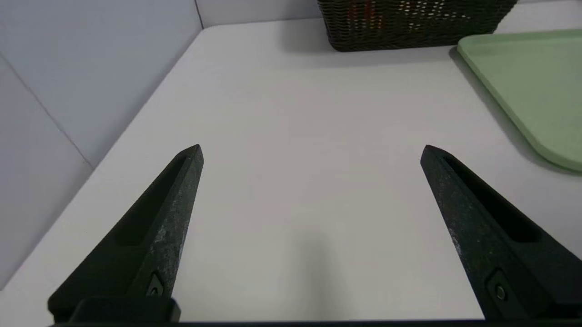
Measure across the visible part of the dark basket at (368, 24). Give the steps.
Physical size ≈ 23.6 cm
Edge pixels: (326, 25), (497, 25)
Size in the image = 497 − 326 = 171 px
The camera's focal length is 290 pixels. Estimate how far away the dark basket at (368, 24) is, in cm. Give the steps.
Depth = focal length × physical size ÷ size in the image = 290 × 23.6 ÷ 171 = 40.0 cm
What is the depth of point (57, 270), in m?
0.231
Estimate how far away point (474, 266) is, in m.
0.087
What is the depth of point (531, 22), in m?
0.440
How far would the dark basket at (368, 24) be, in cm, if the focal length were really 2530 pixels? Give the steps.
Depth = focal length × physical size ÷ size in the image = 2530 × 23.6 ÷ 171 = 349.2 cm
